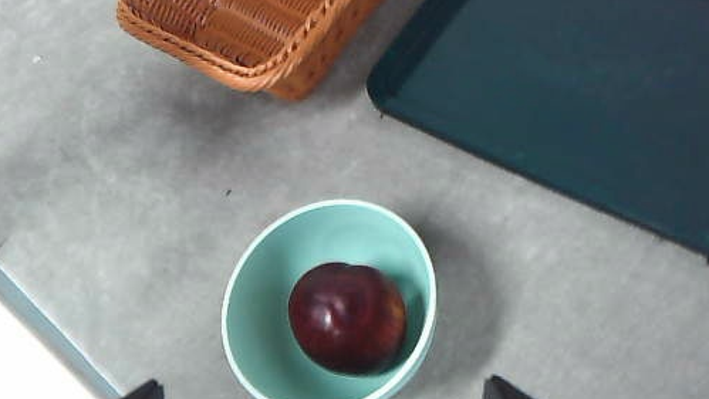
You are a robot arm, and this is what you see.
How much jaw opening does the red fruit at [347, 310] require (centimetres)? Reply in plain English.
Width-wise, the red fruit at [347, 310] comes in at 6.0 cm.
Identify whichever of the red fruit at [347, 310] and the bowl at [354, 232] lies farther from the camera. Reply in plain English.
Of the pair the red fruit at [347, 310] and the bowl at [354, 232], the one farther out is the bowl.
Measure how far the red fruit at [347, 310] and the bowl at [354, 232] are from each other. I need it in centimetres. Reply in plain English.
As the crow flies, the red fruit at [347, 310] to the bowl at [354, 232] is 6.8 cm.
